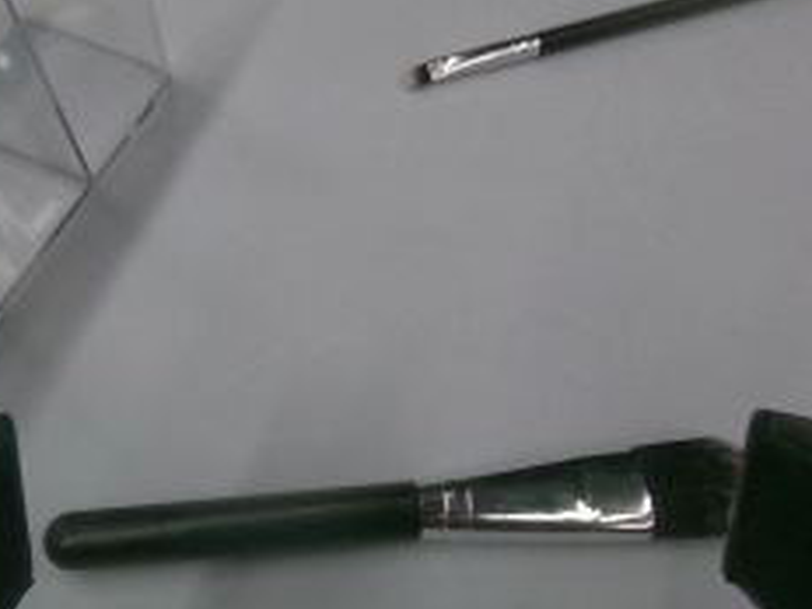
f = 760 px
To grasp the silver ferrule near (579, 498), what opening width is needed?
0.5 inches
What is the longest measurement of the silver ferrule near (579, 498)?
1.8 inches
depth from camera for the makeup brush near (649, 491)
5.9 inches
